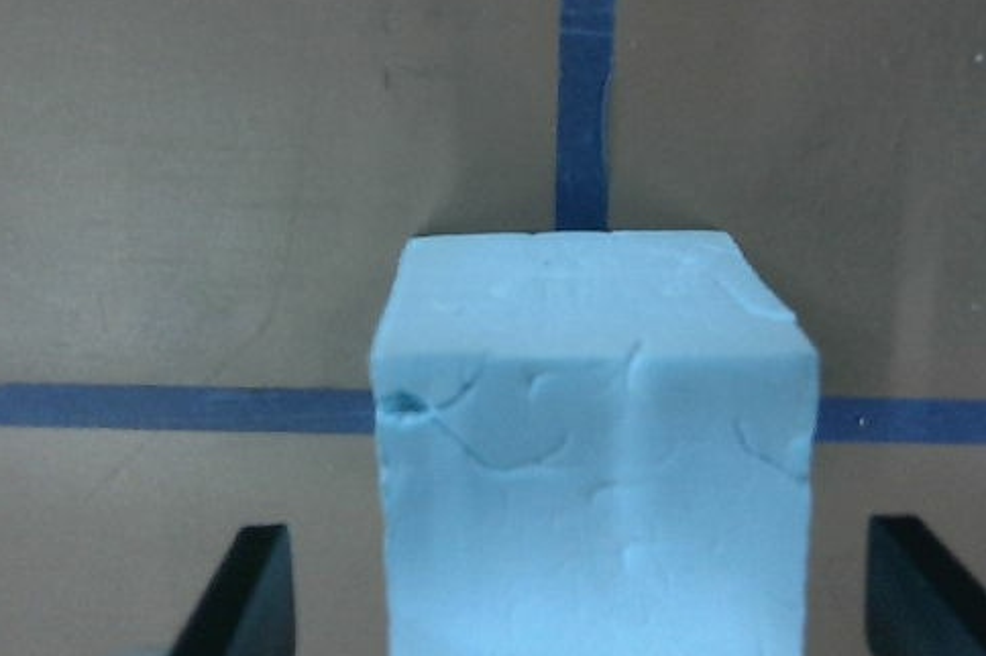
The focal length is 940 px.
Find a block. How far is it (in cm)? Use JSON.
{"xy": [595, 398], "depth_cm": 12.7}
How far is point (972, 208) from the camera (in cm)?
18.0
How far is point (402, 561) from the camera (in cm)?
13.2
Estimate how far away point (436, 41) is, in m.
0.17
